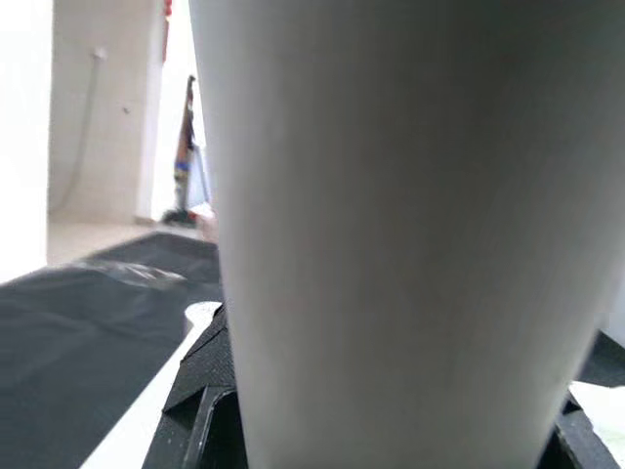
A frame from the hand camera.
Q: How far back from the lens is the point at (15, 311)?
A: Looks like 389 millimeters.
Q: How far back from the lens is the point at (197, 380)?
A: Looks like 68 millimeters.
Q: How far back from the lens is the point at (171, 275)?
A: Looks like 556 millimeters.
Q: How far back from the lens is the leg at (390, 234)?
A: Looks like 46 millimeters.
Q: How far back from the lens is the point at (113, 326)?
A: Looks like 395 millimeters.
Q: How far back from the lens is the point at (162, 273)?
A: Looks like 559 millimeters.
